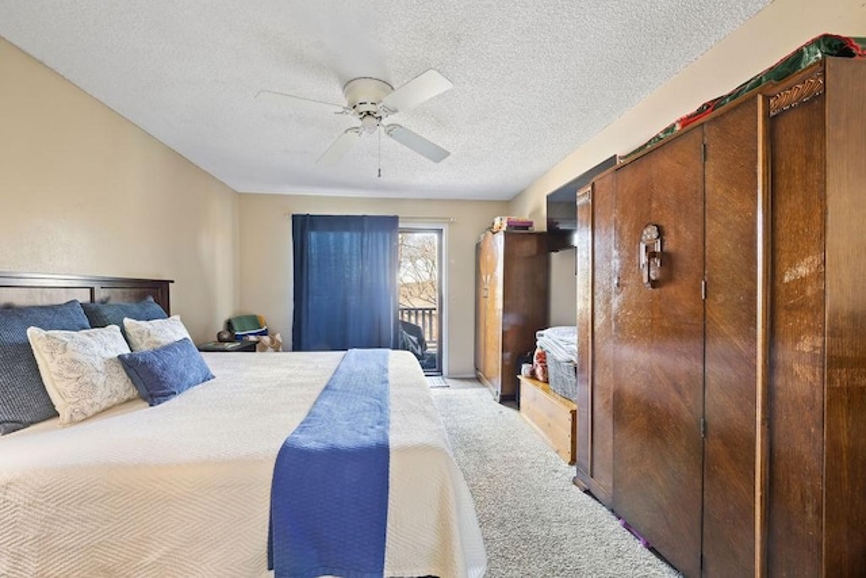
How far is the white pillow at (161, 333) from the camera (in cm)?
215.4
